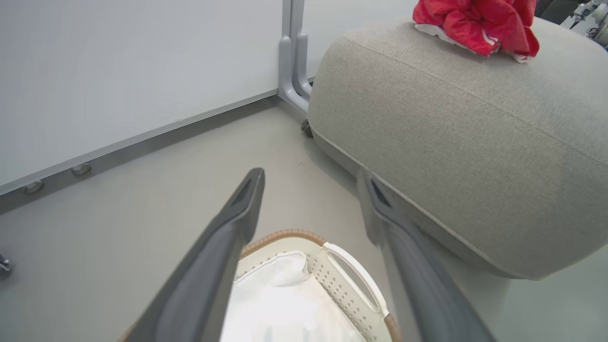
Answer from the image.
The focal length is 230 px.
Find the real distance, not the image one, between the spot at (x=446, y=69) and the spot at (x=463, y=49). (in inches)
2.5
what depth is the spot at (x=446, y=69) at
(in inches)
14.1
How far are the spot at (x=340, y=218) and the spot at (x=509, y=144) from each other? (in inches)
13.3
